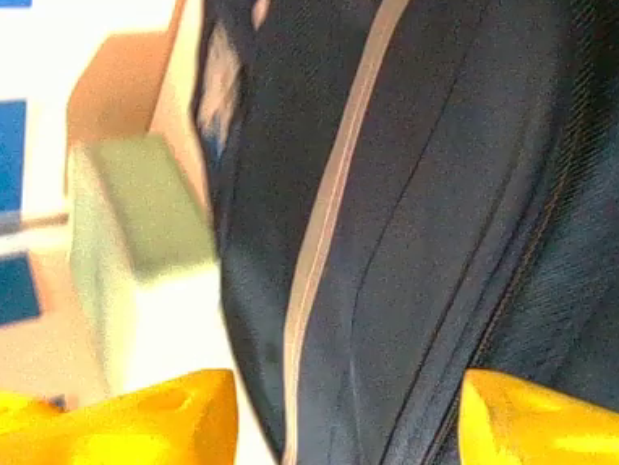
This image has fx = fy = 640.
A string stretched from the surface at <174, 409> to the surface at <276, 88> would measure 17.8 centimetres.
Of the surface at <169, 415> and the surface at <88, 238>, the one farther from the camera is the surface at <88, 238>.
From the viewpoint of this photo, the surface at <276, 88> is 24.2 centimetres away.
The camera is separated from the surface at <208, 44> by 39.4 centimetres.
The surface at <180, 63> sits 64.7 centimetres from the camera.
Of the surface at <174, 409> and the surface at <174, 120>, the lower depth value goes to the surface at <174, 409>.
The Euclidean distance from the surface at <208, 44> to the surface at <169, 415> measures 34.8 centimetres.
